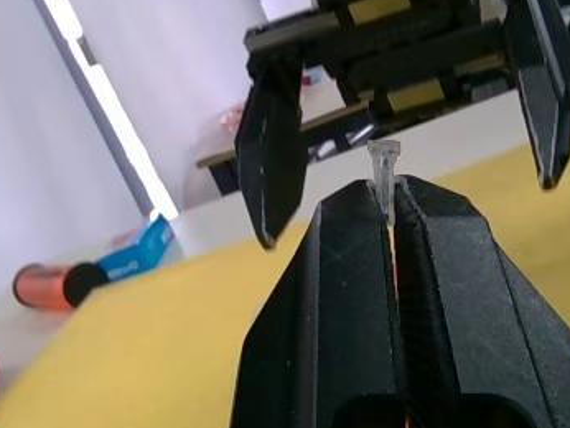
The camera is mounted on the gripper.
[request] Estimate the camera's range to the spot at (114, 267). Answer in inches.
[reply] Around 27.7 inches.
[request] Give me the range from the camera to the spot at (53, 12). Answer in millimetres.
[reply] Around 1209 millimetres.
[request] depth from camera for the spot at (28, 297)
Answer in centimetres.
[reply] Around 72.0 centimetres.
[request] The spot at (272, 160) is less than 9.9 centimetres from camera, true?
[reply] No.
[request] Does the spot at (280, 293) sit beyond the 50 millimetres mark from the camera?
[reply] Yes.
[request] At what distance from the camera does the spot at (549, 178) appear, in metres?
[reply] Around 0.161 metres.
